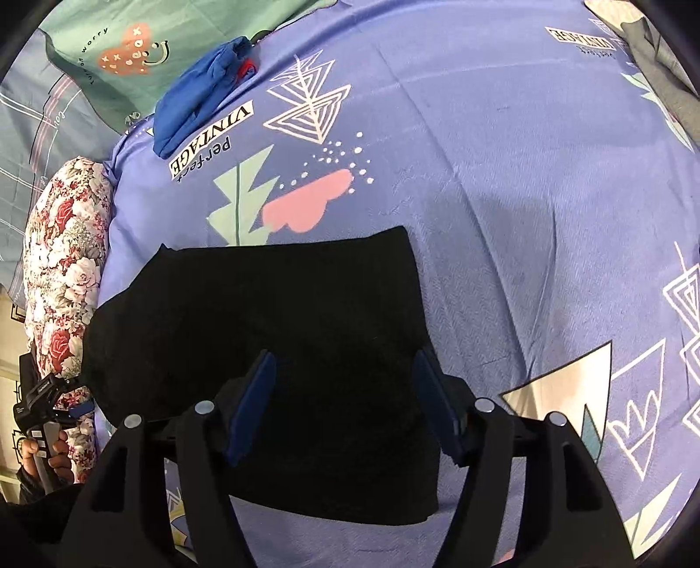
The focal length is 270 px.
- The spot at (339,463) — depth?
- 14.9 cm
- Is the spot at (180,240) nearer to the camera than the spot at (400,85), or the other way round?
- the spot at (400,85)
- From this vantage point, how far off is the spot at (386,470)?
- 13.8 cm
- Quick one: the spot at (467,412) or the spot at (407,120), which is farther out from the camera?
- the spot at (407,120)
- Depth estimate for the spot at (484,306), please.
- 15.6 cm
